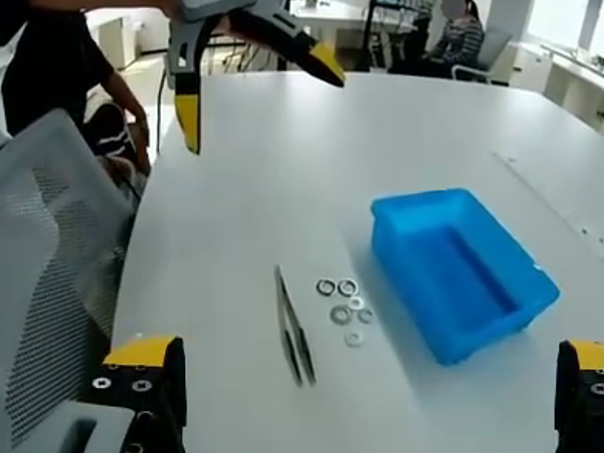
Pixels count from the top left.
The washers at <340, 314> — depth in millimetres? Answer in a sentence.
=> Seen from the camera, the washers at <340, 314> lies at a depth of 275mm.
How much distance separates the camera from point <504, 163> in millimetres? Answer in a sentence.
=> Looking through the camera, point <504, 163> is about 484mm away.
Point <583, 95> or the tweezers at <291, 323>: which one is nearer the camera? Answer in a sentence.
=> In the depth comparison of point <583, 95> and the tweezers at <291, 323>, the closer one is the tweezers at <291, 323>.
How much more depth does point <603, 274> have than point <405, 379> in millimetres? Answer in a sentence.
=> The range offset of point <603, 274> beyond point <405, 379> is 57mm.
